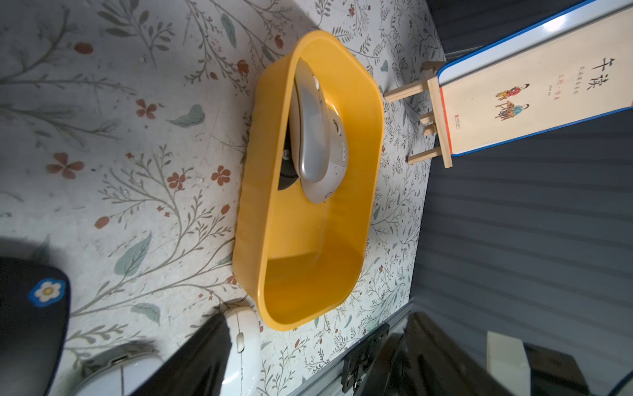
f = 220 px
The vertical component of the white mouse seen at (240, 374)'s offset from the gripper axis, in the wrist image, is 5.5 inches down.
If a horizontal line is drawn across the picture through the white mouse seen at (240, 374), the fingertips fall above it.
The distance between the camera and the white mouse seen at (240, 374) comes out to 8.0 inches.
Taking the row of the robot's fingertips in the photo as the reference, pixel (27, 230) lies above it.
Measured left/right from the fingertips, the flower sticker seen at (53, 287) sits 5.5 inches left.
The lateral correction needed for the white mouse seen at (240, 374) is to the left.
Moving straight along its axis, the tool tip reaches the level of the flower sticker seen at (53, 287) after 0.9 inches.
